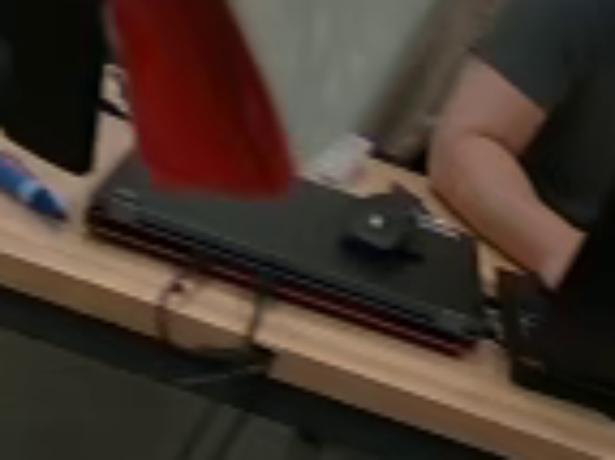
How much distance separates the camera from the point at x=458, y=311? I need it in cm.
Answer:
112.5cm or so.
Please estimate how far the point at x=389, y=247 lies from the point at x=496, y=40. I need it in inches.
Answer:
About 16.7in, straight-line.
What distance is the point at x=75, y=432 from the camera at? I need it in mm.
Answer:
Approximately 2169mm.
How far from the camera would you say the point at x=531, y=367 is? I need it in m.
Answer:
Roughly 1.108m.
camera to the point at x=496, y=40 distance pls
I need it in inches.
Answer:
I'd estimate 58.8in.
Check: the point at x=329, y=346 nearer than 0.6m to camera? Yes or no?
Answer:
no
